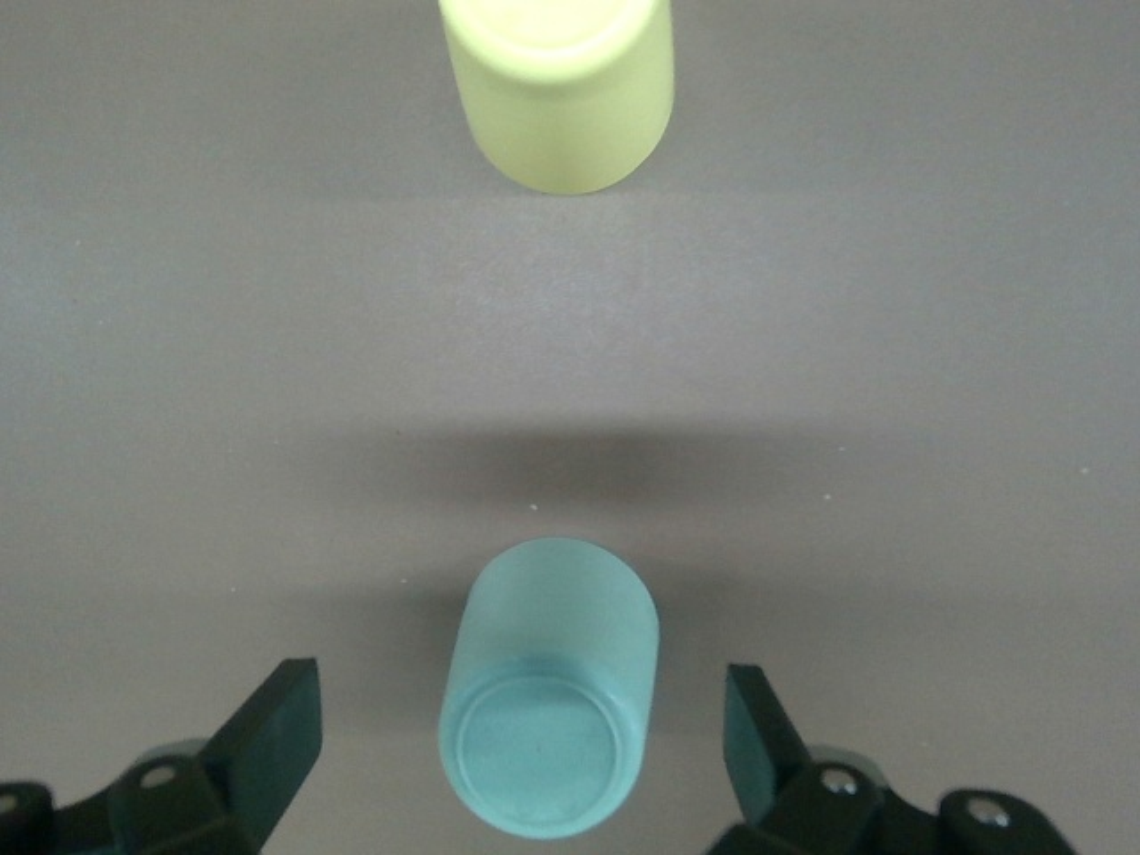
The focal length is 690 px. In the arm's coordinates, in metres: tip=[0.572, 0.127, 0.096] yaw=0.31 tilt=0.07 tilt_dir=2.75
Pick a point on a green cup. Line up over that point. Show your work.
Green cup: at (547, 686)
Going straight down, the gripper lands at: (537, 646)
Gap right in the image ≈ 0.003 m
Gap up in the image ≈ -0.008 m
Image right, in the arm's axes = (cos(yaw), sin(yaw)) = (cos(0.31), sin(0.31)) = (0.952, 0.305)
Image up, in the arm's axes = (-sin(yaw), cos(yaw)) = (-0.305, 0.952)
Move = gap right × image right + gap up × image up = 0.003 × (0.952, 0.305) + (-0.008) × (-0.305, 0.952) = (0.005, -0.007) m
New position = tip + move = (0.572, 0.127) + (0.005, -0.007) = (0.577, 0.120) m
Length of the move = √(0.005² + (-0.007)²) = 0.009 m
Lined up to begin with (within 0.02 m)? 0.009 < 0.02, so yes
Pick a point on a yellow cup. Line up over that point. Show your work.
Yellow cup: at (558, 89)
Going straight down, the gripper lands at: (537, 646)
Gap right in the image ≈ 0.008 m
Gap up in the image ≈ 0.144 m
Image right, in the arm's axes = (cos(yaw), sin(yaw)) = (cos(0.31), sin(0.31)) = (0.952, 0.305)
Image up, in the arm's axes = (-sin(yaw), cos(yaw)) = (-0.305, 0.952)
Move = gap right × image right + gap up × image up = 0.008 × (0.952, 0.305) + 0.144 × (-0.305, 0.952) = (-0.036, 0.140) m
New position = tip + move = (0.572, 0.127) + (-0.036, 0.140) = (0.536, 0.267) m
Length of the move = √((-0.036)² + 0.140²) = 0.145 m
Lined up to begin with (within 0.02 m)? 0.145 ≥ 0.02, so no
